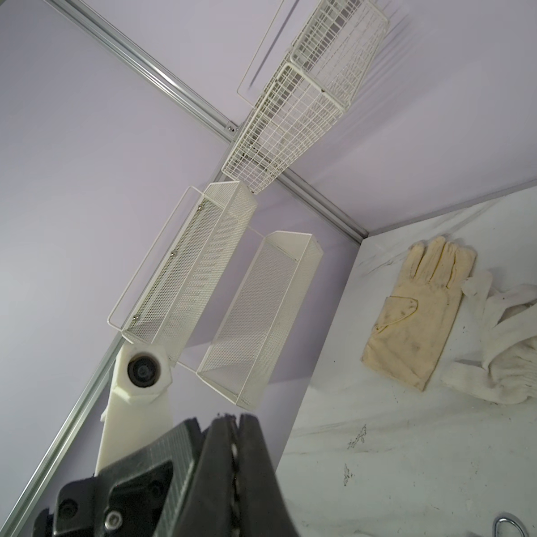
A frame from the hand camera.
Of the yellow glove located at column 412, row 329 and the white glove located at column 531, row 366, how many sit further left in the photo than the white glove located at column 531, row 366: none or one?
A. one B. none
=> A
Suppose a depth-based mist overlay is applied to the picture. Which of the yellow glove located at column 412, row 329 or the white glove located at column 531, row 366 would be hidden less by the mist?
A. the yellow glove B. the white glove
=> B
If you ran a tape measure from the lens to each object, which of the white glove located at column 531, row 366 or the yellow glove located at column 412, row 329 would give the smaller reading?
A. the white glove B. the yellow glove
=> A
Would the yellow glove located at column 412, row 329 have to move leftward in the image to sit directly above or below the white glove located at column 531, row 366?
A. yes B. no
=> B
